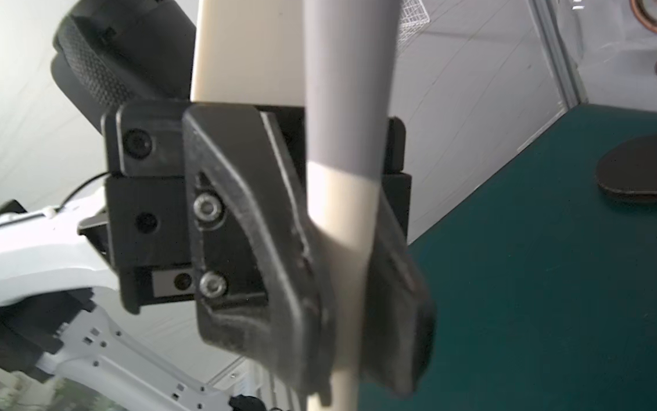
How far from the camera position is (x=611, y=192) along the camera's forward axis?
0.556 meters

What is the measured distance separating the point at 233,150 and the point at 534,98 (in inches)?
32.10

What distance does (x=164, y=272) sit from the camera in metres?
0.141

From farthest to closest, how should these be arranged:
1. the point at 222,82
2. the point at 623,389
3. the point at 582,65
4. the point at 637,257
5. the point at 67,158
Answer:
the point at 582,65 → the point at 67,158 → the point at 637,257 → the point at 623,389 → the point at 222,82

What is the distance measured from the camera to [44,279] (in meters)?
0.324

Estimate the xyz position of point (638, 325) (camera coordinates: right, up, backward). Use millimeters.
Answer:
(336, -122, -414)

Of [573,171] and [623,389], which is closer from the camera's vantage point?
[623,389]

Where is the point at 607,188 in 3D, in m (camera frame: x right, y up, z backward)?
(0.403, 0.021, -0.563)

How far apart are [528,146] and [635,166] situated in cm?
23.6

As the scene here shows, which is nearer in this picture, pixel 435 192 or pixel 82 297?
pixel 82 297

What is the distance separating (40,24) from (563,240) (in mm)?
811

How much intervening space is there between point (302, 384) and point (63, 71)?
19.2 centimetres

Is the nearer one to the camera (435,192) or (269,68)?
(269,68)

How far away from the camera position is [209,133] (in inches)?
3.75

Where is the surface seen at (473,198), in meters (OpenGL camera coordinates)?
(0.278, 0.011, -0.746)

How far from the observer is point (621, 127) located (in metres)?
0.672

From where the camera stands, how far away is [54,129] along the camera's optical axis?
0.626 meters

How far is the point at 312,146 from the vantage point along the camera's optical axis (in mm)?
67

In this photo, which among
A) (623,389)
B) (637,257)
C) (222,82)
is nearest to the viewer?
(222,82)

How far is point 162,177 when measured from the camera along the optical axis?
0.132m

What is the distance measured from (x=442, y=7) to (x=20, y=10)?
2.128ft

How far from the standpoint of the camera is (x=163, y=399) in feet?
1.310

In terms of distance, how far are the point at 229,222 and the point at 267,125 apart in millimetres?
27
